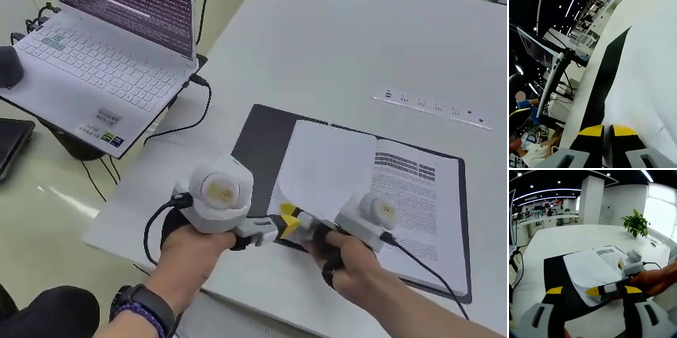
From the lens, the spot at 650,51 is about 12.6 cm away.
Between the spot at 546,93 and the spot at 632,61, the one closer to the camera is the spot at 632,61.
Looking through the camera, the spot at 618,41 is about 26.8 cm away.
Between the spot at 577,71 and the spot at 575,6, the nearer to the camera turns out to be the spot at 577,71.
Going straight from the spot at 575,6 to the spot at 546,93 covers 563.5 cm.
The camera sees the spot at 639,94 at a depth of 11.4 cm.
